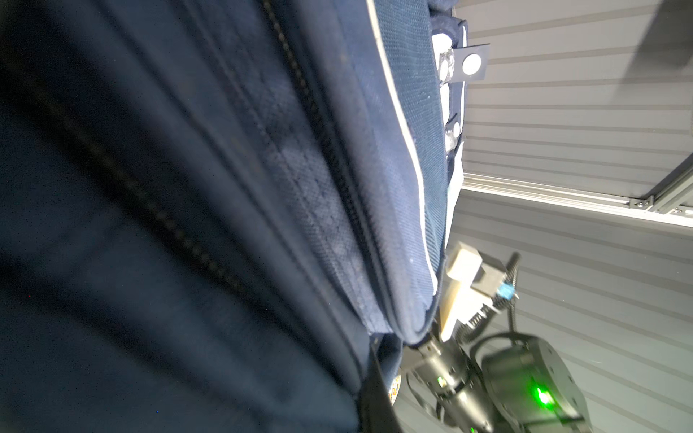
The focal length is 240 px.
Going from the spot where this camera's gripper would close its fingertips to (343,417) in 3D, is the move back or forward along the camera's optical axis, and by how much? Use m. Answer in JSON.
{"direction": "back", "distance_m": 0.031}

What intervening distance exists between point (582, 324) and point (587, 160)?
1.242ft

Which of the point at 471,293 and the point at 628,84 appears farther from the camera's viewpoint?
the point at 628,84

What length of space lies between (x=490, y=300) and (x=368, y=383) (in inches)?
8.24

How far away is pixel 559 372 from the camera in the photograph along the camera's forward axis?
0.217 metres

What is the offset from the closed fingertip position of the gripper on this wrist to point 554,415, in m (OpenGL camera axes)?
(0.175, -0.105, -0.108)

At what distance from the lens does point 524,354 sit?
0.722ft

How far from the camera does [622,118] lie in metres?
0.466

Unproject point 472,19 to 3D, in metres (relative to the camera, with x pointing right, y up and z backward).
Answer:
(0.228, 0.331, -0.437)

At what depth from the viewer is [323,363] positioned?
68mm

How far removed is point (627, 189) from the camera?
60.4 centimetres

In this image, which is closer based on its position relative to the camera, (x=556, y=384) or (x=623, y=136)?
(x=556, y=384)

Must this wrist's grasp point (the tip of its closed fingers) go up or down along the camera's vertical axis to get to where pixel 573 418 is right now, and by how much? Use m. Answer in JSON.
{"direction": "down", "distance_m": 0.104}

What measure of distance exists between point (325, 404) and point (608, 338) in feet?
2.742

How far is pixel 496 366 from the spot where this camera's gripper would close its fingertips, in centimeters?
21.8

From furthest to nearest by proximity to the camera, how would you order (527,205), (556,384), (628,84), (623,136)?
(527,205) → (623,136) → (628,84) → (556,384)

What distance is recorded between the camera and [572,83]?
45.4cm

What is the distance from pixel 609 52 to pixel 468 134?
305mm

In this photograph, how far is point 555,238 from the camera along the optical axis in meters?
0.688

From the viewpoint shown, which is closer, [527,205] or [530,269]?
[530,269]

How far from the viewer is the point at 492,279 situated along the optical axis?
0.225 meters

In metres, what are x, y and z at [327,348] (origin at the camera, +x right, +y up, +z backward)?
(-0.005, -0.035, -0.068)

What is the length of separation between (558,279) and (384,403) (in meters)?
0.819

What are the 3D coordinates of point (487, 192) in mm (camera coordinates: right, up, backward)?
(478, 72, -819)

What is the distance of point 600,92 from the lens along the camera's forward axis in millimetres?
444

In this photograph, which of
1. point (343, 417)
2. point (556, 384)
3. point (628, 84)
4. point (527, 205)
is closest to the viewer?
point (343, 417)

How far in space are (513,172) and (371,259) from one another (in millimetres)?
833
